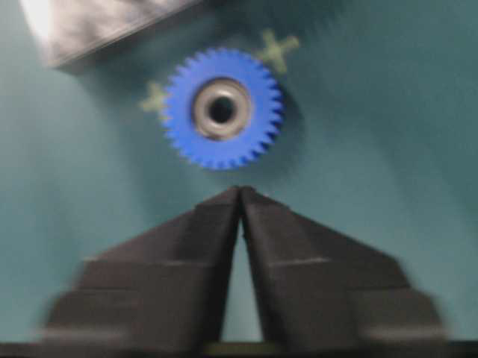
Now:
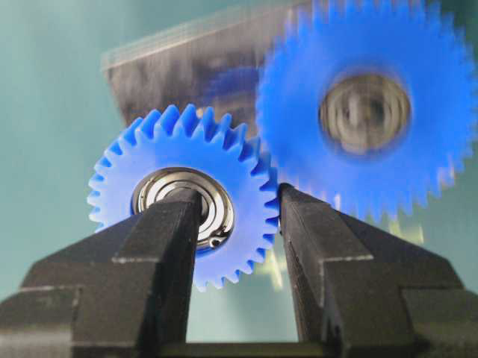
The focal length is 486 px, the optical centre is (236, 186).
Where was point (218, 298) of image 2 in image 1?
[109, 144]
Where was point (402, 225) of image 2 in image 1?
[275, 27]
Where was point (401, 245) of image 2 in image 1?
on the gripper
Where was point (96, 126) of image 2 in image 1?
out of view
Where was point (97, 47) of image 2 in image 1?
out of view
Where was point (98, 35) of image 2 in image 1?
out of view
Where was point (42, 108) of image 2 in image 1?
out of view
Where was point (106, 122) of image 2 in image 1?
out of view
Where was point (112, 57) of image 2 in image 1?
out of view
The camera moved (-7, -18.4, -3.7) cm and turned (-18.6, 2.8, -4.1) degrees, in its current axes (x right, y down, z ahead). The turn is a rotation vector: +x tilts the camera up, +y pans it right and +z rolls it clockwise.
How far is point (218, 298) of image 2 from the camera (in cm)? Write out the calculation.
Same point in image 1: (109, 144)
Lens distortion: small
Without the rotation = (109, 144) rotated by (18.6, -2.8, 4.1) degrees = (80, -39)
Shift in y = -39 − 298 = -337 px
Pixels from centre = -39 − 186 = -225 px
Depth = (focal length × move down − pixels from centre × move ahead) / shift = (486 × (-18.4) − (-225) × (-3.7)) / (-337) = (-8942.4 − 832.5) / (-337) = -9774.9 / (-337) = 29.0 cm
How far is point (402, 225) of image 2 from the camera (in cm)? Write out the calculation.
Same point in image 1: (275, 27)
Lens distortion: small
Without the rotation = (275, 27) rotated by (18.6, -2.8, 4.1) degrees = (276, -172)
Shift in y = -172 − 225 = -397 px
Pixels from centre = -172 − 186 = -358 px
Depth = (focal length × move down − pixels from centre × move ahead) / shift = (486 × (-18.4) − (-358) × (-3.7)) / (-397) = (-8942.4 − 1324.6) / (-397) = -10267 / (-397) = 25.9 cm
